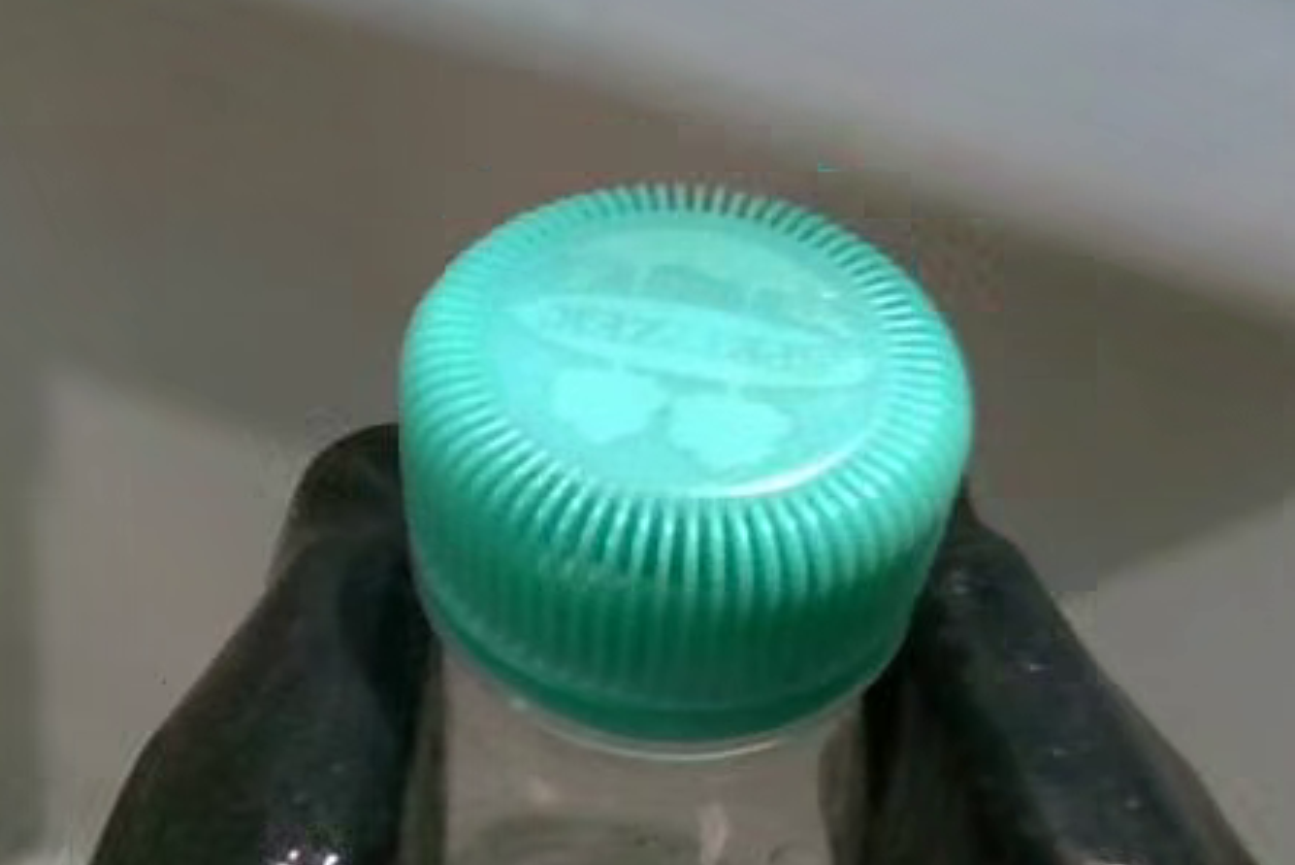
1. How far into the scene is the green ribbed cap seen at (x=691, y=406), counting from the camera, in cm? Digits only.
6.5
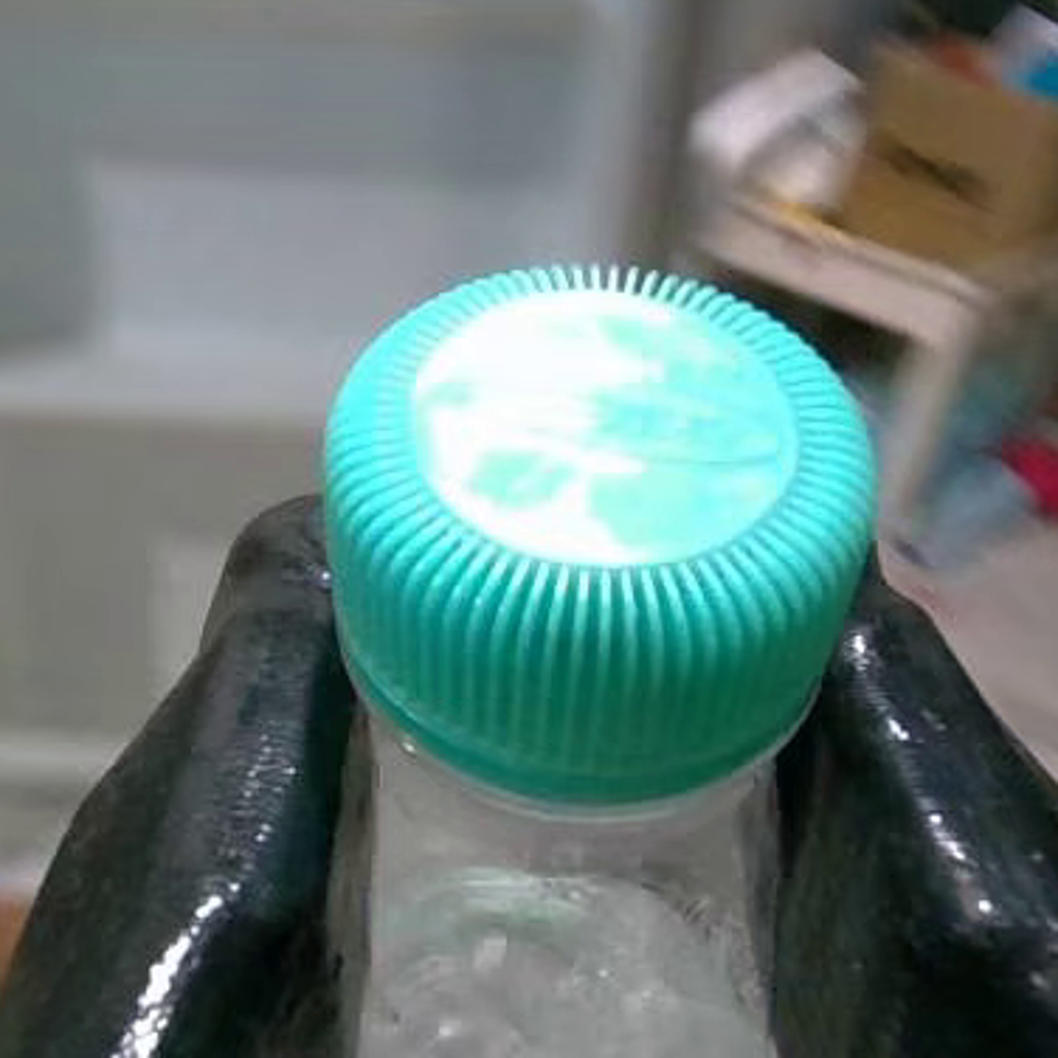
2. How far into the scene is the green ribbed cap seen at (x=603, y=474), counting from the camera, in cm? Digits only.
6.5
